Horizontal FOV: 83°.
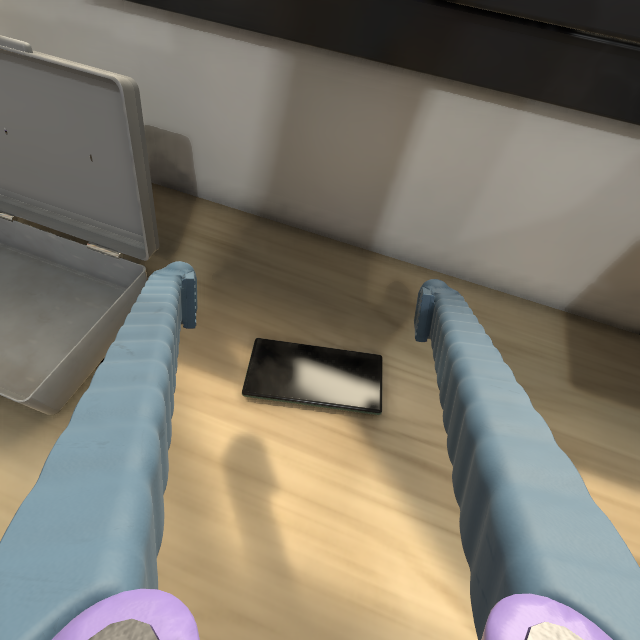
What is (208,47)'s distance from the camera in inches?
14.70

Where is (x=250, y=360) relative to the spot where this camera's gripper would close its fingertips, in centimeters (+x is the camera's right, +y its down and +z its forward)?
(-6.5, 6.1, 8.2)

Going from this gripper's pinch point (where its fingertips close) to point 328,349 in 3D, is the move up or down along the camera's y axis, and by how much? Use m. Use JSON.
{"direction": "down", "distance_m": 0.051}

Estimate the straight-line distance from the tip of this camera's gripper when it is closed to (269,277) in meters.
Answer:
0.175

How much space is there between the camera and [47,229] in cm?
47.8

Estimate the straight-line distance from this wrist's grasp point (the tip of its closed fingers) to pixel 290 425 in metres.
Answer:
0.135

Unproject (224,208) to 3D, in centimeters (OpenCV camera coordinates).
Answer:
(-14.2, -16.5, 53.3)

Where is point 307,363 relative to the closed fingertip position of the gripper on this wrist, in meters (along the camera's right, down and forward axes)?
(-0.004, 0.065, 0.085)

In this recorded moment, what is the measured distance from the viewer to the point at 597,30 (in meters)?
0.245

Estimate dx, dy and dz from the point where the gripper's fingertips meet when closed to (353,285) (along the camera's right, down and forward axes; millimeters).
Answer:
(53, -27, 166)

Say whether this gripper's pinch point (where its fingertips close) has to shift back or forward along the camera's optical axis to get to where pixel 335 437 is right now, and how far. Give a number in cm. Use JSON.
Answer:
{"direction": "forward", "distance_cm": 5.1}

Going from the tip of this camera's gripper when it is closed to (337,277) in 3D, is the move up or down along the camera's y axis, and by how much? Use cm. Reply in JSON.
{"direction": "up", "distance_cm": 3.8}

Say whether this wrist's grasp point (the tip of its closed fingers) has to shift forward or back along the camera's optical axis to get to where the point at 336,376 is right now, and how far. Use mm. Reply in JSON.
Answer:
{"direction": "forward", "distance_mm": 79}

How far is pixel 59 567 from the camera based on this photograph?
54 mm

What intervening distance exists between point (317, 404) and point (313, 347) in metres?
0.066

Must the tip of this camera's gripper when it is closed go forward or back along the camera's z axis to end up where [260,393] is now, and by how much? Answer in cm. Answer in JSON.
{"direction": "forward", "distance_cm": 6.1}

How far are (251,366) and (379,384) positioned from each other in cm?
13.7

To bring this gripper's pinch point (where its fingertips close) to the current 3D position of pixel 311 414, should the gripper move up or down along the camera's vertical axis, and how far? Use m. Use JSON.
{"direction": "down", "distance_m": 0.114}

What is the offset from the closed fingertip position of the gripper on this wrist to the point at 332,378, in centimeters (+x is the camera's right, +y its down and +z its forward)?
(2.3, 8.0, 7.7)

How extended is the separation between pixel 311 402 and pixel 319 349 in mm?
62
